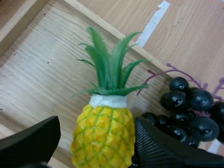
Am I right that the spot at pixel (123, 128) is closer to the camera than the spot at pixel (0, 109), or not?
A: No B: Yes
B
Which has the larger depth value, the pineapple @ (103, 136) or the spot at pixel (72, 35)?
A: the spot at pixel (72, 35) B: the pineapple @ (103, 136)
A
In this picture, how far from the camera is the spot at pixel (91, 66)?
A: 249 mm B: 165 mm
B
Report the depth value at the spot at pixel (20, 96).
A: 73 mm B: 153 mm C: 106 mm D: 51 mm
B
